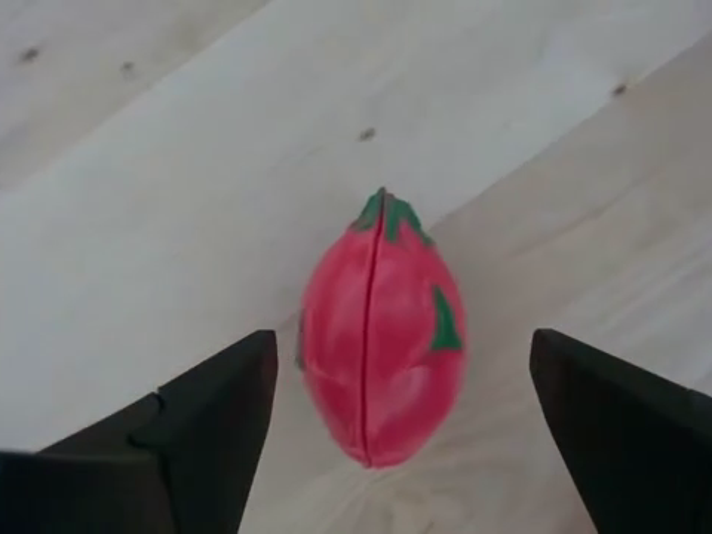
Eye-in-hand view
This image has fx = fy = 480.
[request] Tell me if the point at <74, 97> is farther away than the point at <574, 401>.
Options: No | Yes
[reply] Yes
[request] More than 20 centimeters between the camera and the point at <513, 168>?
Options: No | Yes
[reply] No
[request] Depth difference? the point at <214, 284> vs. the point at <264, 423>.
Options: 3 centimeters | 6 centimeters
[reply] 6 centimeters
